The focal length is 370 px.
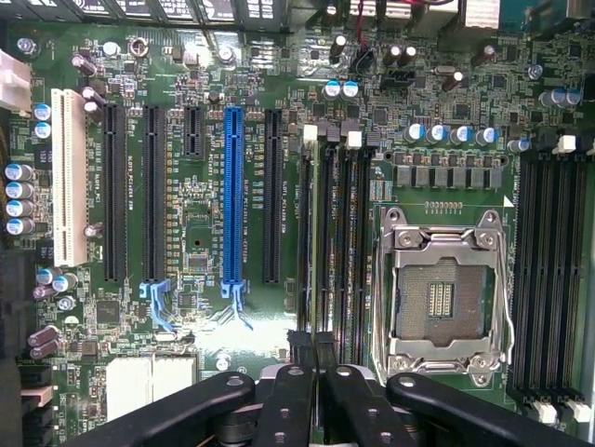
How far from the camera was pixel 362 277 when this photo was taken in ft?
0.666

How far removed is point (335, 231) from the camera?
0.659 ft

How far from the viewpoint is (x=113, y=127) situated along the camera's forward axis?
0.603 ft

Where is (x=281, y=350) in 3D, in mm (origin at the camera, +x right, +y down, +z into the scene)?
(-9, 69, 205)

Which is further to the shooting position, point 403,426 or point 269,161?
point 269,161

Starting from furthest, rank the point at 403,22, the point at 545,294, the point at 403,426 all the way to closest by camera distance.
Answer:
the point at 545,294, the point at 403,22, the point at 403,426

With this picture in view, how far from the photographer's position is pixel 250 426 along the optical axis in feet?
0.311

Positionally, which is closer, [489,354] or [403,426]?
[403,426]

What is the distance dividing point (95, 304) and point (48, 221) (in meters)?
0.050

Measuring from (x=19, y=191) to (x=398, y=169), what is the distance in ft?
0.643

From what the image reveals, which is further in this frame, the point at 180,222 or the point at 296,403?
the point at 180,222

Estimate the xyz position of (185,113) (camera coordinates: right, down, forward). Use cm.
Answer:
(-5.7, -5.8, 18.6)

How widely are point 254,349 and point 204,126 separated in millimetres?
124

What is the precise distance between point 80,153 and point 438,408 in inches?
7.59

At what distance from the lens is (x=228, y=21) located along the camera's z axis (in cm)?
18.5

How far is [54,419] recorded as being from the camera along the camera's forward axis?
0.651ft

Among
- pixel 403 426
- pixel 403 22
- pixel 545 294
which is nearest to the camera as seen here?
pixel 403 426

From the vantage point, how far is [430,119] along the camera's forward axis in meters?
0.202

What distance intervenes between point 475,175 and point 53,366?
0.253m

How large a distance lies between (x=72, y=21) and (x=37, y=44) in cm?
2.1

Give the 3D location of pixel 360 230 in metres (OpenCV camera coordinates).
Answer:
(0.035, 0.001, 0.201)

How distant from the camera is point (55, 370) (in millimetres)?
197

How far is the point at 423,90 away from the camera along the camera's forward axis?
0.660 feet
